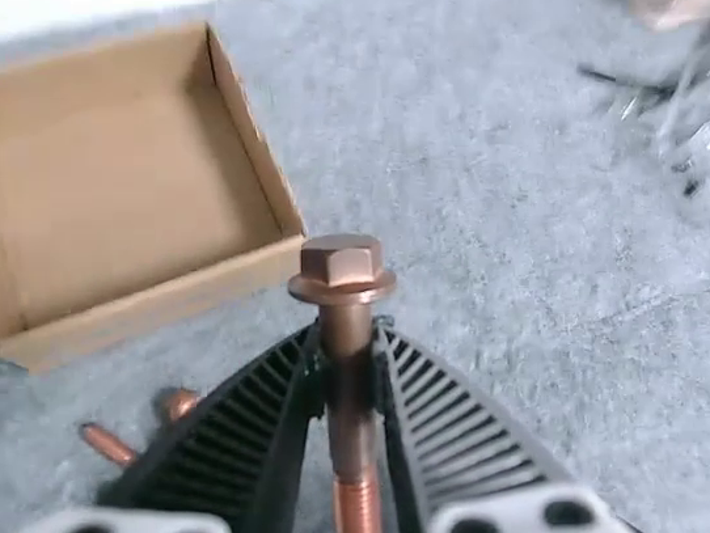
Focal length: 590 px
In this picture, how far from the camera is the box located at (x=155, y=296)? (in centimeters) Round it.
Approximately 29 cm.
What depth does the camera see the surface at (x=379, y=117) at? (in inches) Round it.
Around 16 in.
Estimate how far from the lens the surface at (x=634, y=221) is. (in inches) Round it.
Roughly 16 in from the viewpoint.
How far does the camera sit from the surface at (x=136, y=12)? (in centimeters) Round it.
Somewhere near 41 cm.
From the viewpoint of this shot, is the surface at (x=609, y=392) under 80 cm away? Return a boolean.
True
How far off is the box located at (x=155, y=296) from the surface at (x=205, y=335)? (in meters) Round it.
I get 0.06 m.
